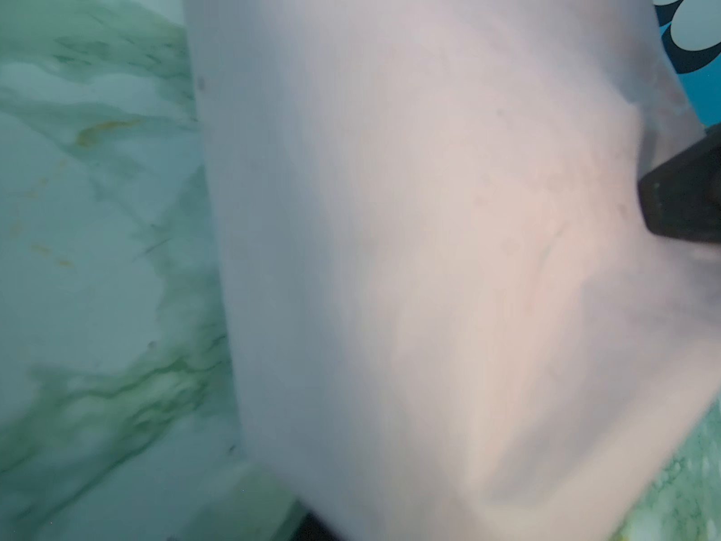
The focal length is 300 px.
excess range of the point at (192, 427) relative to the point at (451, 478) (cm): 2
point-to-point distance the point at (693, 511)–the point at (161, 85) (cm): 30
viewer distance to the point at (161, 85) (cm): 11
